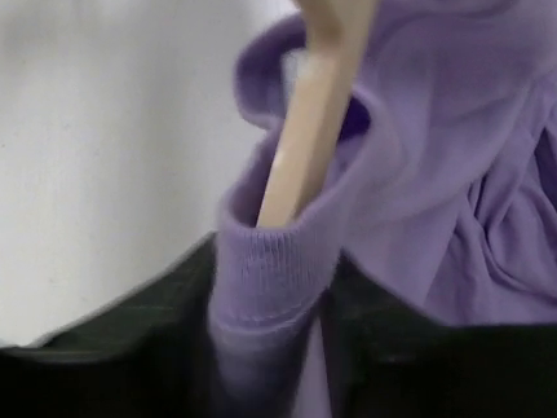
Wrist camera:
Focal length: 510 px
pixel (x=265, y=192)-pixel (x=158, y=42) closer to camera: Pixel (x=265, y=192).
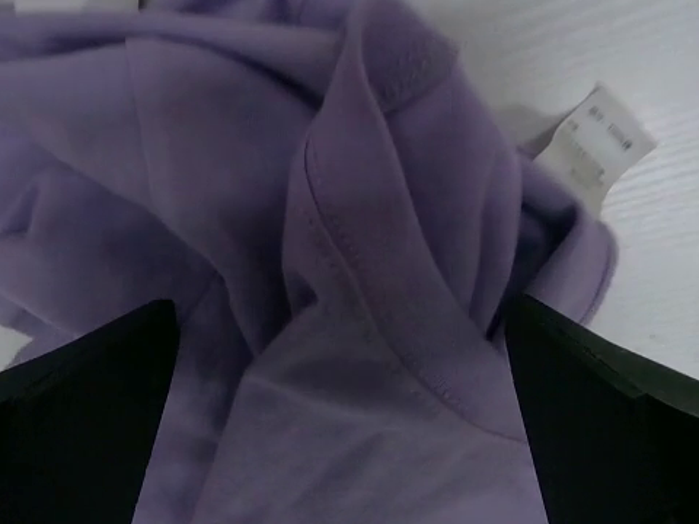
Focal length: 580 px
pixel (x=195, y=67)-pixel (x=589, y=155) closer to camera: Pixel (x=195, y=67).
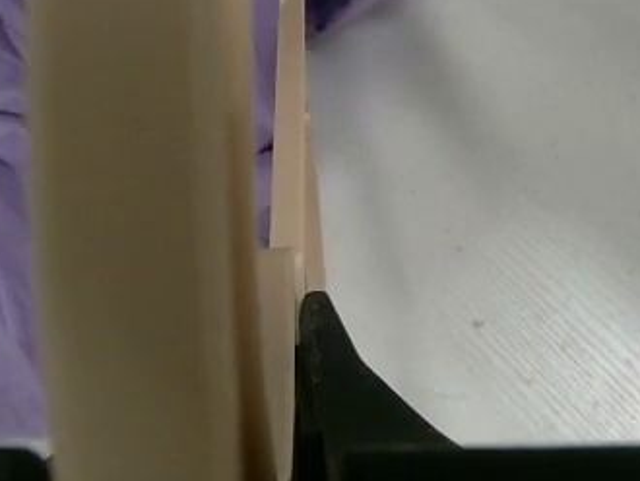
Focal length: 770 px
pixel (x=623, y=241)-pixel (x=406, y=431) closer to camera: Pixel (x=406, y=431).
